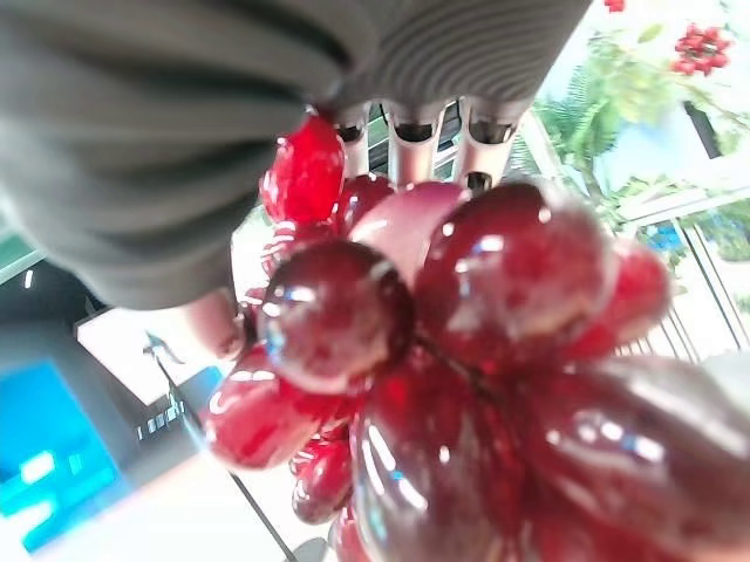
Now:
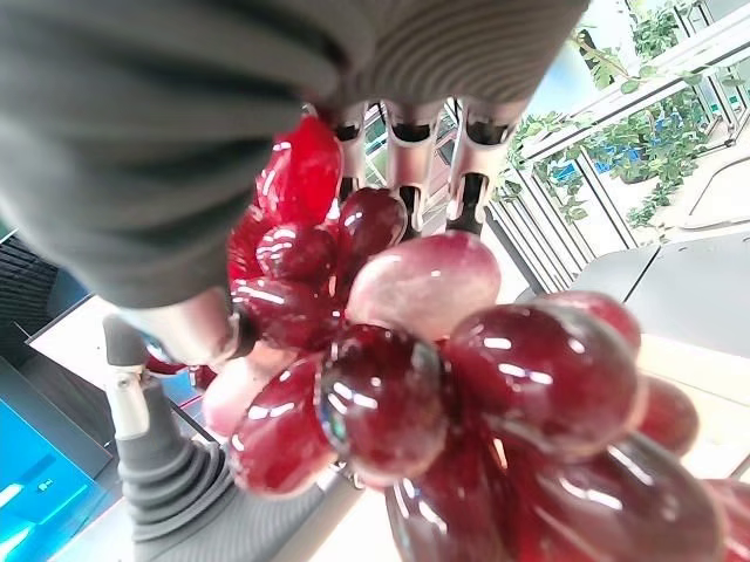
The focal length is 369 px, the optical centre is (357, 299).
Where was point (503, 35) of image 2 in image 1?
on the gripper
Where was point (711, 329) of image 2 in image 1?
out of view
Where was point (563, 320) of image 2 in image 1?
moved
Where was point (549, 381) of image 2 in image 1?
moved
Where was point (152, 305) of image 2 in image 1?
on the gripper
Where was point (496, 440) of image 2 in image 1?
moved
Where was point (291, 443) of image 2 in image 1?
moved
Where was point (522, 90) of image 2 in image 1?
on the gripper
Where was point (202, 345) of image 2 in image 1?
on the gripper
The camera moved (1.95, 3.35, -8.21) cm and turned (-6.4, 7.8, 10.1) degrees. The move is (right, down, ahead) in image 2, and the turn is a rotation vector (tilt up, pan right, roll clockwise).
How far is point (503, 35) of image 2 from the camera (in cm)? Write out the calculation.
In image 1: it moves with the camera, so can't triangulate
Depth ≈ 6.8 cm
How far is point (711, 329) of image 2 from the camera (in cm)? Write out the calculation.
In image 1: out of view, so can't triangulate
Depth ≈ 50.9 cm
